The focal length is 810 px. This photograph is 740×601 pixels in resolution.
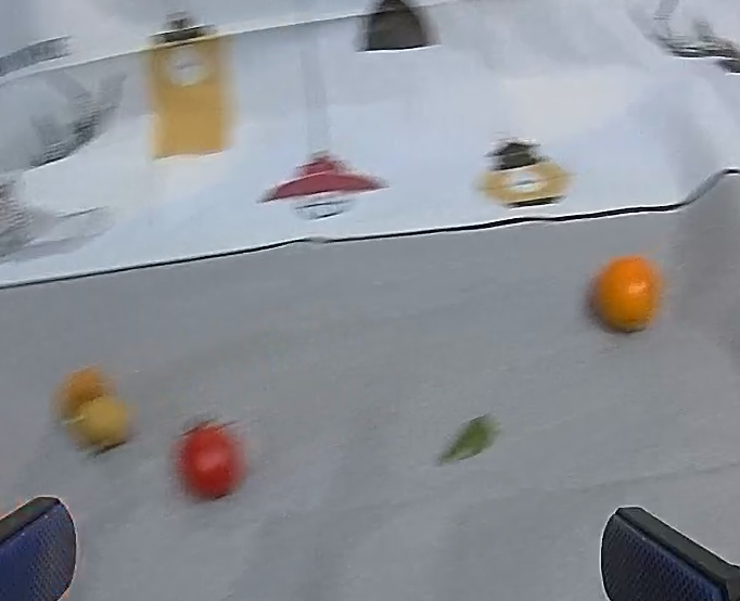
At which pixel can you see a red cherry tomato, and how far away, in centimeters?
(208, 457), 36.3 centimeters

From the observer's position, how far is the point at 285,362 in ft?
1.429

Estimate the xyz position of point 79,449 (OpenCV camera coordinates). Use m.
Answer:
(-0.151, 0.077, 0.400)

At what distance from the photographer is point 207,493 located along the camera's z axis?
362 millimetres

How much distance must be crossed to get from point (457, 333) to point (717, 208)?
0.192 metres

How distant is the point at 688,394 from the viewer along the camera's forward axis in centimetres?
38.6

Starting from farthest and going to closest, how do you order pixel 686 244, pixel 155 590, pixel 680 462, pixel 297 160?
1. pixel 297 160
2. pixel 686 244
3. pixel 680 462
4. pixel 155 590

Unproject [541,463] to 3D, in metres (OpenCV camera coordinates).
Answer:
(0.079, 0.075, 0.364)

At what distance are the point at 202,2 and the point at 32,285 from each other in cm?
25.8

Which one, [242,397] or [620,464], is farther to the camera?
[242,397]

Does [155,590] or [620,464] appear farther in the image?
[620,464]

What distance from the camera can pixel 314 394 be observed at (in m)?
0.415

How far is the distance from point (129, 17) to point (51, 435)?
34.7 cm

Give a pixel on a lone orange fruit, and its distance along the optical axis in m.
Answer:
(626,292), 0.423 m

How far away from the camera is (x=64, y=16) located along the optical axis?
581 millimetres

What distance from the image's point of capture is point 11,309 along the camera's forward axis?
1.627 ft

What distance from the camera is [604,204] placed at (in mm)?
514

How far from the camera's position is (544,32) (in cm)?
62.0

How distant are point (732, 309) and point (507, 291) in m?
0.131
